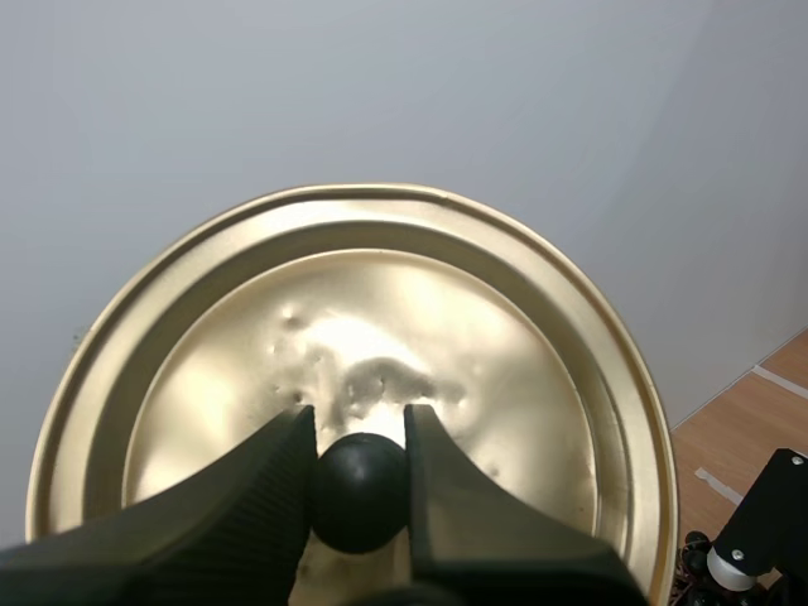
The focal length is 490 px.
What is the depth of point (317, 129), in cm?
33.2
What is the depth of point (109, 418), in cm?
13.9
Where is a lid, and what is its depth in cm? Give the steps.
Position in the image: (357, 302)
Opposite edges: (80, 347), (661, 407)
Size in pixels = sqrt((661 - 80)^2 + (407 - 347)^2) = 584 px
True size ≈ 16.5 cm
Depth = focal length * true size / size in pixels = 490 * 16.5 / 584 = 13.8 cm
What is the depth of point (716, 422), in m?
0.60
